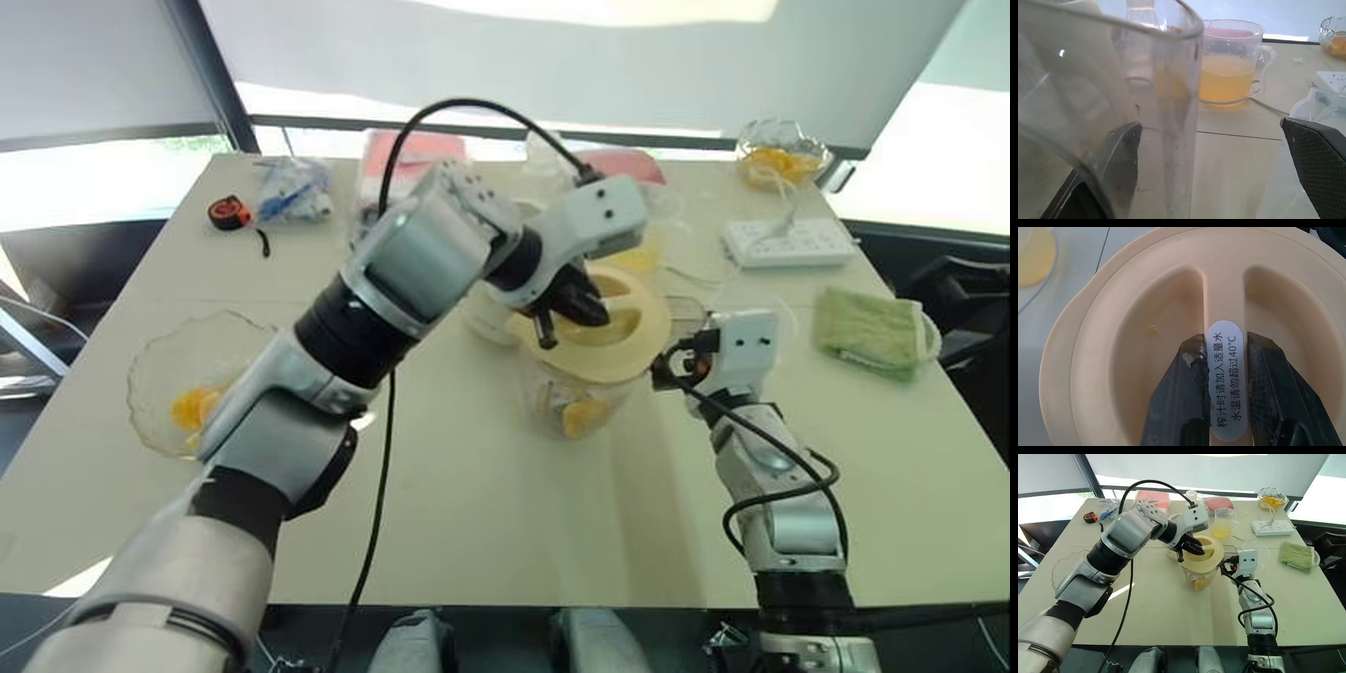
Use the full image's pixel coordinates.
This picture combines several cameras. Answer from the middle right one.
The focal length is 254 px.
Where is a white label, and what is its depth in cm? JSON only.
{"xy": [1224, 379], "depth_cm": 8.6}
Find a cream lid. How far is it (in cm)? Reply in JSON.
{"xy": [1214, 334], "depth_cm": 9.2}
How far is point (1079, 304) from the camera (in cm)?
10.2
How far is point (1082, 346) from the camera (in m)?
0.097
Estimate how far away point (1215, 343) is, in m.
0.091
